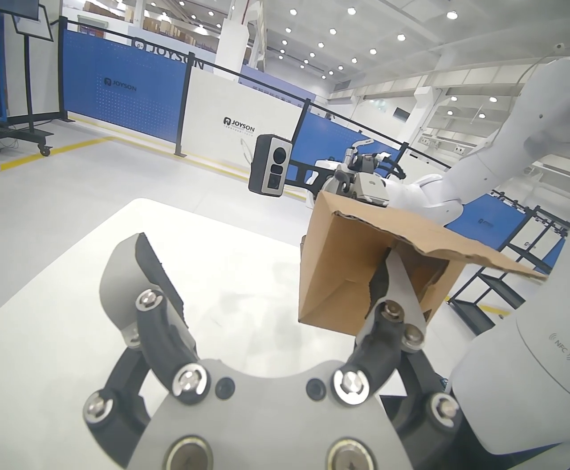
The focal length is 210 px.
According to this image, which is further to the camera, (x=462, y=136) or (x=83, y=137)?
(x=462, y=136)

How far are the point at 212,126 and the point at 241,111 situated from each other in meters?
0.41

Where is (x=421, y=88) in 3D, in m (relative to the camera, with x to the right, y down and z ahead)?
(2.952, -2.982, 3.998)

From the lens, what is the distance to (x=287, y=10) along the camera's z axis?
4228 mm

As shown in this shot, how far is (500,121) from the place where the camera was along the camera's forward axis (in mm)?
3717

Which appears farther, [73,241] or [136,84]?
[136,84]

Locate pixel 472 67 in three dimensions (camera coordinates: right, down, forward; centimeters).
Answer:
(360.6, -307.9, 342.2)

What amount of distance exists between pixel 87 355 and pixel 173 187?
203.2cm

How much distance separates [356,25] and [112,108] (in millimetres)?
4793

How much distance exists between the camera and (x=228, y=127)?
2652mm

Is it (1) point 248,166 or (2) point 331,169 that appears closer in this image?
(2) point 331,169

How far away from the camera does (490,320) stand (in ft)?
5.95

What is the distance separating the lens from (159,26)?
346.2cm

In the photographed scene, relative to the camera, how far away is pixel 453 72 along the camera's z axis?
12.092ft

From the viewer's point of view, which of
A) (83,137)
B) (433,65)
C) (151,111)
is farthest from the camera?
(433,65)

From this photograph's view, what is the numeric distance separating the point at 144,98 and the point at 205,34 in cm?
251.1

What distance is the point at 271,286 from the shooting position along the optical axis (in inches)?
19.40

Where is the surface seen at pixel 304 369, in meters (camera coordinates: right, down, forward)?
(0.054, 0.220, 0.354)

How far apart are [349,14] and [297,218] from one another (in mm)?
4473

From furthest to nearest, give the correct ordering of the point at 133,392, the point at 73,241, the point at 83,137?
the point at 83,137 > the point at 73,241 > the point at 133,392

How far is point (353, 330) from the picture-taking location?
148 mm

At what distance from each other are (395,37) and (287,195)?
13.655ft

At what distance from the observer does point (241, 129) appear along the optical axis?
2.66m
